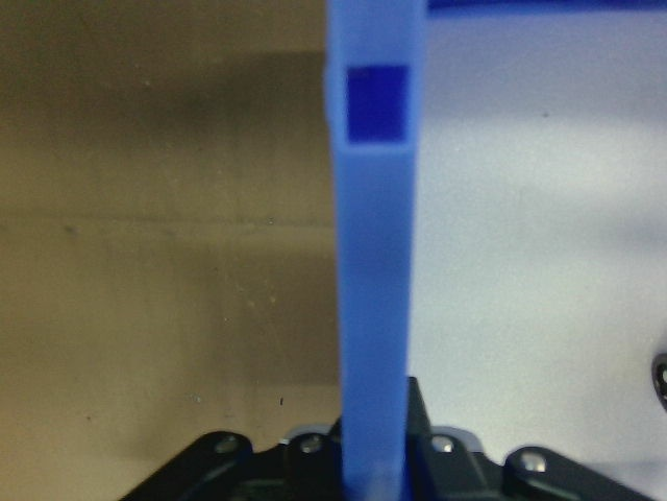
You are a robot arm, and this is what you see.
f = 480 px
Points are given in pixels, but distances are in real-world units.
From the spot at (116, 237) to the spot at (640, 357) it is 0.322 m.
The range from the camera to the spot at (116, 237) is 0.280 m.
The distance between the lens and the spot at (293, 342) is 0.306 m.
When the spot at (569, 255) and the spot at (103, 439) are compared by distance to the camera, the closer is the spot at (569, 255).
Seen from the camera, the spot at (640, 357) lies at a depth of 0.293 m.
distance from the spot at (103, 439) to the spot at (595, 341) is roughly 0.334 m
